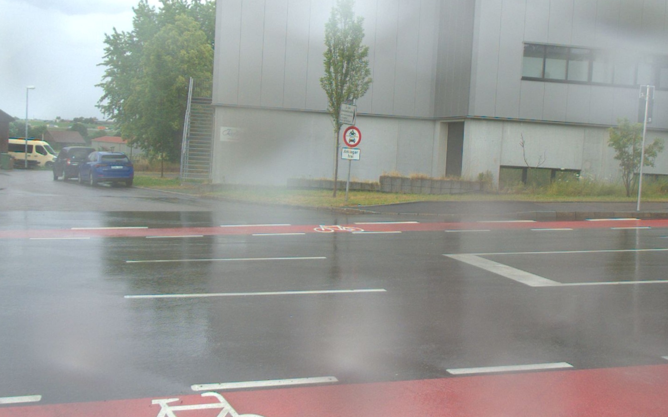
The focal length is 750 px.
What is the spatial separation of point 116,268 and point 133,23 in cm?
6974

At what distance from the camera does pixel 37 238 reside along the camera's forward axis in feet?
44.8

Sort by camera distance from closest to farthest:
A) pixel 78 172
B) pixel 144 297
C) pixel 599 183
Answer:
pixel 144 297
pixel 599 183
pixel 78 172

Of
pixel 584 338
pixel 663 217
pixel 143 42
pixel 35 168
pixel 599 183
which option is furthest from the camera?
pixel 143 42

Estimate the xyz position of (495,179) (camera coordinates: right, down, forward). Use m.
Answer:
(6.47, -1.12, 29.91)

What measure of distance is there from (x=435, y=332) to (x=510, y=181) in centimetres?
2245

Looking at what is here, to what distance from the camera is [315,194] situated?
26498 mm

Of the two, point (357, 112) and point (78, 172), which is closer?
point (357, 112)

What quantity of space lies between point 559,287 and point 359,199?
14.0 m

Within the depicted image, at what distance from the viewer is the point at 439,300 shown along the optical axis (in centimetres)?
853

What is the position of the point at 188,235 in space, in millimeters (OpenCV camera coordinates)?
(-2816, 492, 14654)

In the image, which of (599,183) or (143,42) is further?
(143,42)

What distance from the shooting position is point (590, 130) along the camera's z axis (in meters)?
30.4

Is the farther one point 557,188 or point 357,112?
point 357,112

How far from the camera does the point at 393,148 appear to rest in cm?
3436

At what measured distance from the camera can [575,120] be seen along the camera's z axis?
30074 millimetres

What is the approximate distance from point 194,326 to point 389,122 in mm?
27789

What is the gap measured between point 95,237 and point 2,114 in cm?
5168

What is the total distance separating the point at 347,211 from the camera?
20826mm

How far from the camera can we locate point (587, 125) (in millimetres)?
30286

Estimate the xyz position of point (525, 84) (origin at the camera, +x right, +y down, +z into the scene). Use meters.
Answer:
(7.64, -4.69, 29.60)

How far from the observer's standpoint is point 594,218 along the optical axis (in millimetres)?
18788

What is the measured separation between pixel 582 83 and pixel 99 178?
20611 mm
